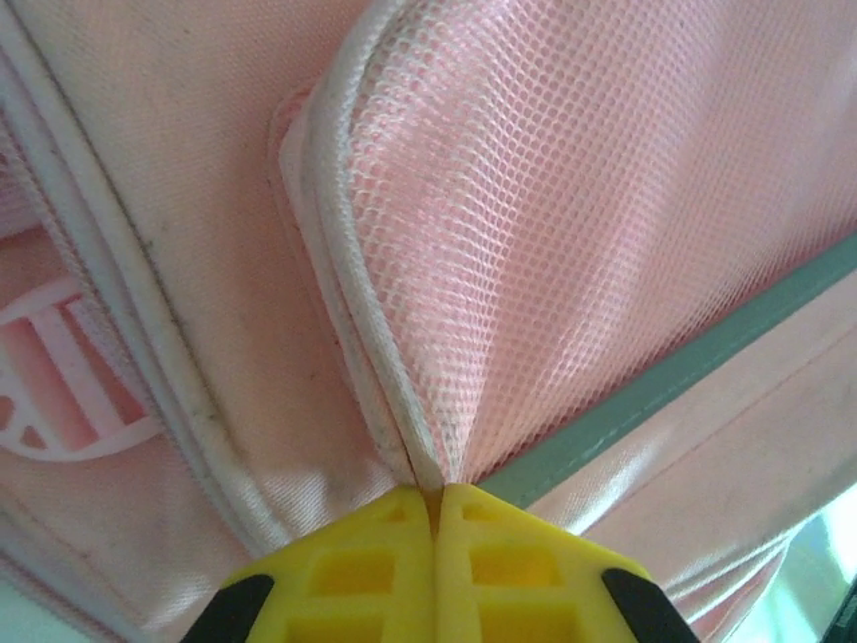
> Which way should you move, and how far in each direction, so you point directly at the bag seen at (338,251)?
Left 1.5 centimetres; up 4.7 centimetres
> Tell me the along-axis distance from the gripper's tips to the bag.
0.6 centimetres
